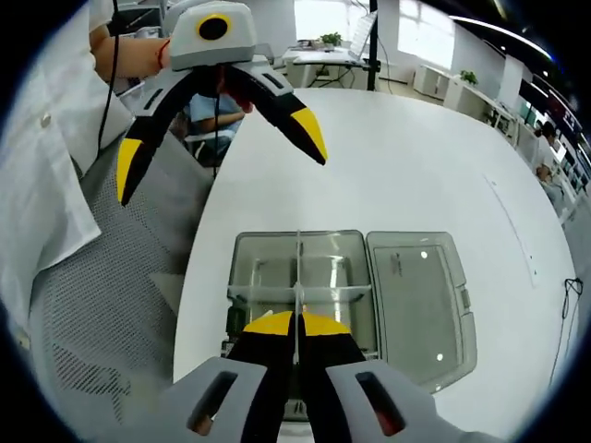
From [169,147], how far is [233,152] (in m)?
0.13

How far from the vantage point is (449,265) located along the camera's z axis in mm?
160

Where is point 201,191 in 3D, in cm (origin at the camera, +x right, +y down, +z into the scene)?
(-14.7, -5.4, 27.7)

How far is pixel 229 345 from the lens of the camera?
0.12 meters

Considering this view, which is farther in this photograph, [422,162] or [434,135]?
[434,135]

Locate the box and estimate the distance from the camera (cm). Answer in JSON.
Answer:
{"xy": [268, 267], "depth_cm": 20.2}

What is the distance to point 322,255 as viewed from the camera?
19.9 centimetres

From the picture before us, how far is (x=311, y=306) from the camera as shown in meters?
0.18

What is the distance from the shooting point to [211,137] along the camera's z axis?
0.73 metres

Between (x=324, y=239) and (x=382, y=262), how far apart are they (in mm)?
60

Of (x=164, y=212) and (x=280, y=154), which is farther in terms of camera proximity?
(x=280, y=154)

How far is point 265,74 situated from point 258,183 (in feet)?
0.54

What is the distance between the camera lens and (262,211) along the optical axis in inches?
9.80

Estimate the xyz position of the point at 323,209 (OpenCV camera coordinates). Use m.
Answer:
(0.035, -0.021, 0.244)

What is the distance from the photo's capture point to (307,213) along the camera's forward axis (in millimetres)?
243

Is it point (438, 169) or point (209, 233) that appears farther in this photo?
point (438, 169)

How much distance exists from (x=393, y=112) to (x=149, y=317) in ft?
2.22

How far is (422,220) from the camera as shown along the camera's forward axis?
226 millimetres

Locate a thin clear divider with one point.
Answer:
(296, 277)
